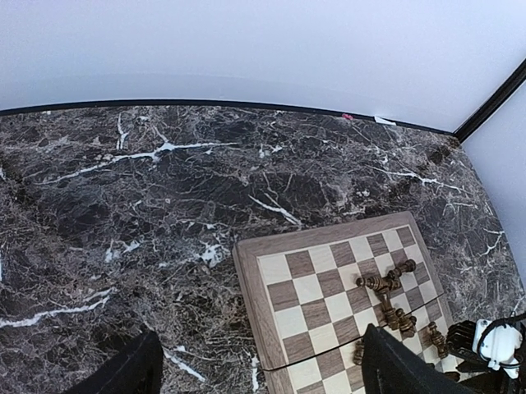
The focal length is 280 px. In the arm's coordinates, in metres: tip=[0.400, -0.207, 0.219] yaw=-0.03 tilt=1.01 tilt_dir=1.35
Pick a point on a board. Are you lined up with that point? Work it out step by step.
Board: pixel (307, 308)
Spot straight below the gripper: (205, 353)
Gap right in the image ≈ 0.106 m
Gap up in the image ≈ 0.048 m
Image right, in the arm's axes = (cos(yaw), sin(yaw)) = (cos(-0.03), sin(-0.03)) = (1.000, -0.030)
Image up, in the arm's axes = (-sin(yaw), cos(yaw)) = (0.030, 1.000)
Move = gap right * image right + gap up * image up = 0.106 * (1.000, -0.030) + 0.048 * (0.030, 1.000) = (0.107, 0.045) m
New position = tip + move = (0.400, -0.207) + (0.107, 0.045) = (0.507, -0.162) m
Length of the move = sqrt(0.107^2 + 0.045^2) = 0.116 m
Lined up (within 0.02 m)? 0.116 >= 0.02, so no
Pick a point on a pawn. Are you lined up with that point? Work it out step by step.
Pawn: pixel (437, 338)
Spot straight below the gripper: (205, 353)
Gap right in the image ≈ 0.293 m
Gap up in the image ≈ -0.009 m (measured parallel to the ground, though from here the point appears above the landing spot)
Image right, in the arm's axes = (cos(yaw), sin(yaw)) = (cos(-0.03), sin(-0.03)) = (1.000, -0.030)
Image up, in the arm's axes = (-sin(yaw), cos(yaw)) = (0.030, 1.000)
Move = gap right * image right + gap up * image up = 0.293 * (1.000, -0.030) + (-0.009) * (0.030, 1.000) = (0.293, -0.018) m
New position = tip + move = (0.400, -0.207) + (0.293, -0.018) = (0.693, -0.225) m
Length of the move = sqrt(0.293^2 + (-0.018)^2) = 0.294 m
Lined up (within 0.02 m)? 0.294 >= 0.02, so no
